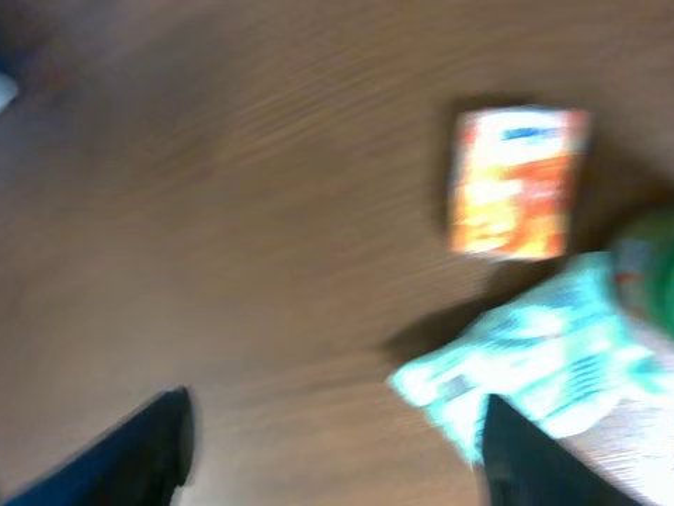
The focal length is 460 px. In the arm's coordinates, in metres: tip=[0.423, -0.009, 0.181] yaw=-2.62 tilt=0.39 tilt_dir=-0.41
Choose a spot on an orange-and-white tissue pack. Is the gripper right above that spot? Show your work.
Orange-and-white tissue pack: at (521, 142)
Going straight down, the gripper lands at: (403, 272)
Gap right in the image: about 0.061 m
Gap up in the image: about 0.074 m
Image right, in the arm's axes = (cos(yaw), sin(yaw)) = (cos(-2.62), sin(-2.62)) = (-0.867, -0.498)
Image up, in the arm's axes = (-sin(yaw), cos(yaw)) = (0.498, -0.867)
Move = gap right * image right + gap up * image up = 0.061 * (-0.867, -0.498) + 0.074 * (0.498, -0.867) = (-0.016, -0.095) m
Goal = tip + move = (0.423, -0.009) + (-0.016, -0.095) = (0.407, -0.104) m
Length of the move = sqrt((-0.016)^2 + (-0.095)^2) = 0.096 m
Lined up (within 0.02 m)? 0.096 >= 0.02, so no
